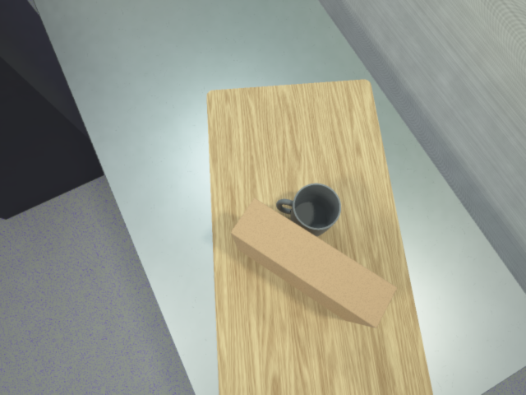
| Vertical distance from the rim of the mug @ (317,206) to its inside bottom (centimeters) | 9.4 |
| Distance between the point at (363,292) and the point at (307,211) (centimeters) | 23.3 |
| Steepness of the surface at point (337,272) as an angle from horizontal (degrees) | 0 |
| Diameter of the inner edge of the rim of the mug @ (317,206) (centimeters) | 7.3 |
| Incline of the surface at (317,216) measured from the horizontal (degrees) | 0 |
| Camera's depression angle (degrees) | 73 |
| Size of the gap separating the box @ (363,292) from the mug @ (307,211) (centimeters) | 2.2 |
